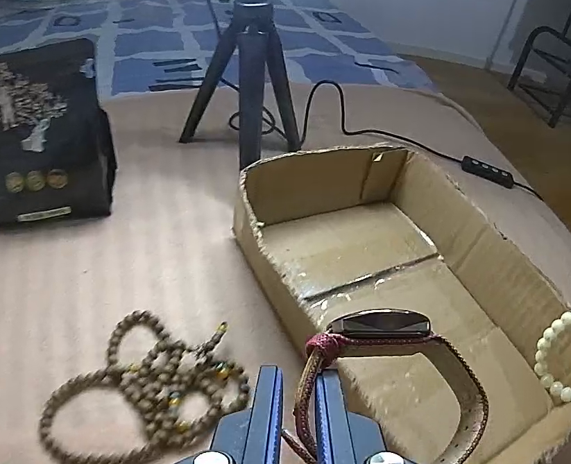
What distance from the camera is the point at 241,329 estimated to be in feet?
0.923

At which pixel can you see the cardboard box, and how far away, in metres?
[501,264], 0.301 metres

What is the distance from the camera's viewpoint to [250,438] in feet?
0.275

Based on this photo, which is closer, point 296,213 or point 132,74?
point 296,213

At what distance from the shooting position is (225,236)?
0.344m

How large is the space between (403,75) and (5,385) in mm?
718

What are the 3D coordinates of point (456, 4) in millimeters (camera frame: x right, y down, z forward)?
(766, -1060, 1647)

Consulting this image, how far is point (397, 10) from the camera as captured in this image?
1.625 metres

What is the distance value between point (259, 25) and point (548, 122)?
176.1 centimetres

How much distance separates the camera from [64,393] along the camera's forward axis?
0.224 meters

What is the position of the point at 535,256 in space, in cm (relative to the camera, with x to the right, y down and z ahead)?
(26.0, 2.0, 39.1)

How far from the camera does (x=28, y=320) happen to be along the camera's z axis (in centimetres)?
25.8

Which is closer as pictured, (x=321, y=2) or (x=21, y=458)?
(x=21, y=458)

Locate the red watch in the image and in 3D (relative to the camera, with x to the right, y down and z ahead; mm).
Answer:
(385, 330), at (29, 28, 120)

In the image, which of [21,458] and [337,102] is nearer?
[21,458]

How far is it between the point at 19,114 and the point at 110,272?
14.3cm

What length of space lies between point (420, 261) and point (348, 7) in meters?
1.553

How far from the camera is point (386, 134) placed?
1.633 ft

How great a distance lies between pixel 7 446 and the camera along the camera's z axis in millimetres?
192
